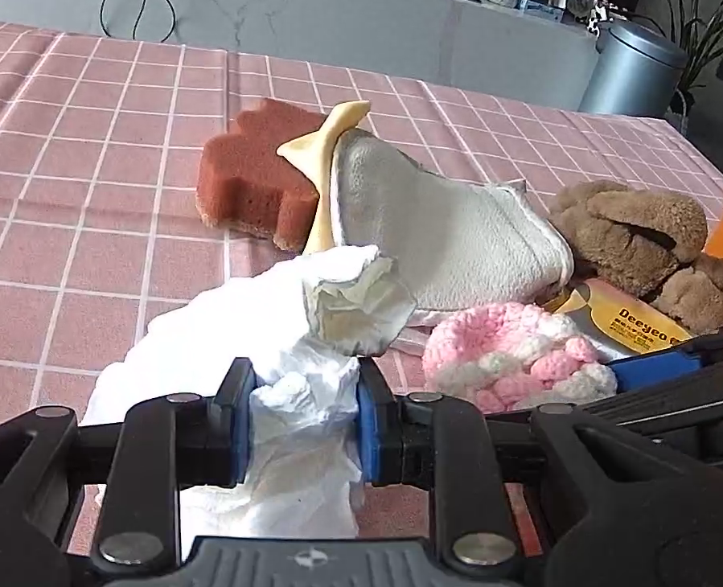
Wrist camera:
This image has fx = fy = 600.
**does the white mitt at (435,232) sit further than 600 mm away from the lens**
nope

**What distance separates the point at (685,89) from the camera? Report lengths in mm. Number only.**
1784

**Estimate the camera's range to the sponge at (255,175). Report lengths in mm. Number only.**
291

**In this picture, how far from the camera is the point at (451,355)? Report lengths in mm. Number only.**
245

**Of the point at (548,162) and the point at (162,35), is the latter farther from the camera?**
yep

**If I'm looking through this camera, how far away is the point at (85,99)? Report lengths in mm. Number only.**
381

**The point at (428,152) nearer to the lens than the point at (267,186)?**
nope

